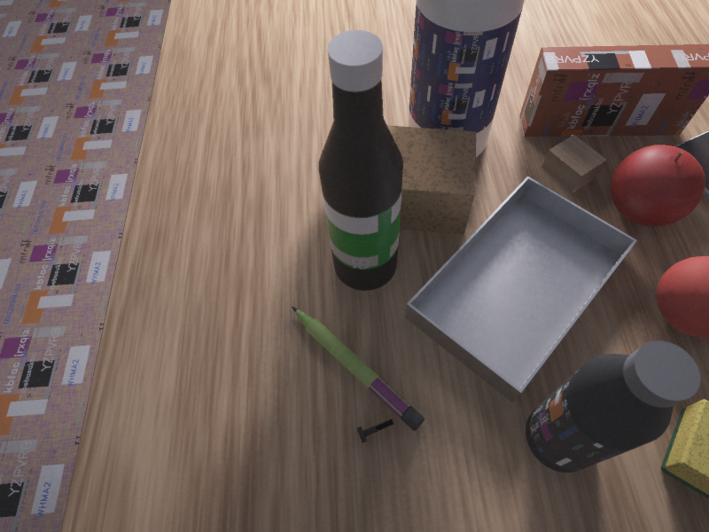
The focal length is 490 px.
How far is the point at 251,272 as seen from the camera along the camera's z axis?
0.47 meters

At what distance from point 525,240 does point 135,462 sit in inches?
15.24

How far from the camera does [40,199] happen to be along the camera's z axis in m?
1.59

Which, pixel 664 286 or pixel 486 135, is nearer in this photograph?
pixel 664 286

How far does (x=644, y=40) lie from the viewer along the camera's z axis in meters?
0.61

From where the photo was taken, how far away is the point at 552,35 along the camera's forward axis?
0.62 meters

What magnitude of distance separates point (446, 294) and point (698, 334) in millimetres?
200

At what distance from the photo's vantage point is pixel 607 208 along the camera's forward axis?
0.48 meters

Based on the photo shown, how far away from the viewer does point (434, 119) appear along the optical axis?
1.554 ft

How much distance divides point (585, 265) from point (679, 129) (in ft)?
0.68

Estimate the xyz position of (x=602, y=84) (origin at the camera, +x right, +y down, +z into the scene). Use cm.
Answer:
(23.9, -17.5, 47.4)

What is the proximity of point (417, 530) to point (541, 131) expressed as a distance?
0.41m

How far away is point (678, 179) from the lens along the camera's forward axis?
1.371ft

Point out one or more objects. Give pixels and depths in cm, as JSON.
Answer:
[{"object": "bolt", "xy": [373, 429], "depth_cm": 38.2}, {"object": "block", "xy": [573, 163], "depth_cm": 48.1}, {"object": "box", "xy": [615, 90], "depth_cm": 48.0}, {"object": "tray", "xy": [518, 285], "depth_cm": 44.4}]

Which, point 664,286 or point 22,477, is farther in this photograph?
point 22,477

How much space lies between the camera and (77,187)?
5.293 feet

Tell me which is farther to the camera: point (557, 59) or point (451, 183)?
point (557, 59)

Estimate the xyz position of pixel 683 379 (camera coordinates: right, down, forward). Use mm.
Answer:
(158, 55, 236)
